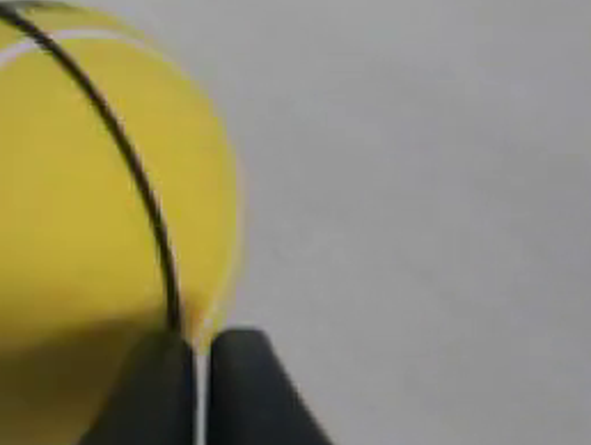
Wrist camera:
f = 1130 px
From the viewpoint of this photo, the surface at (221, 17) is 0.62m away.
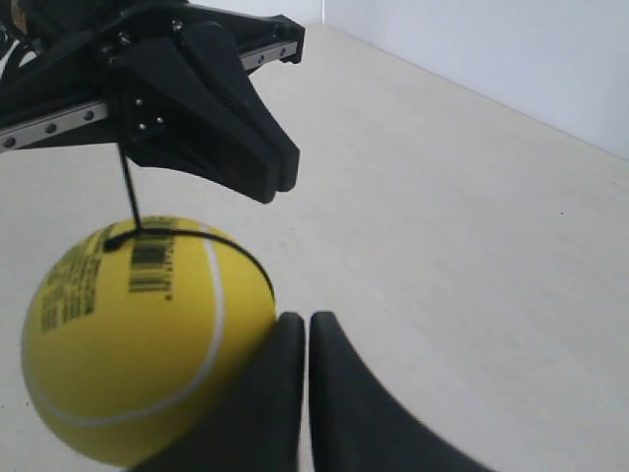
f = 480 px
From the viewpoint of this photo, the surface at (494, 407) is 0.28m away.
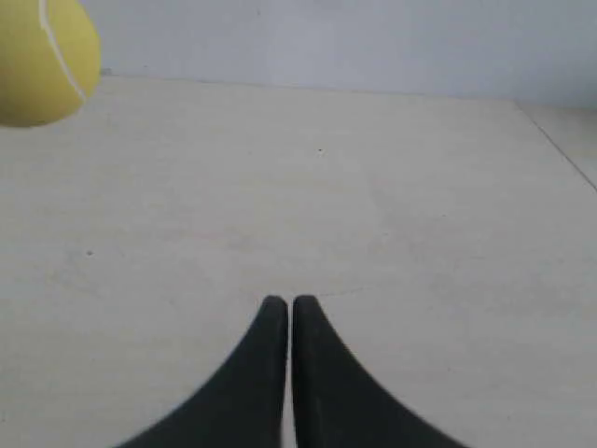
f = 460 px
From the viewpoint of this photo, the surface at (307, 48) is 0.62m away.
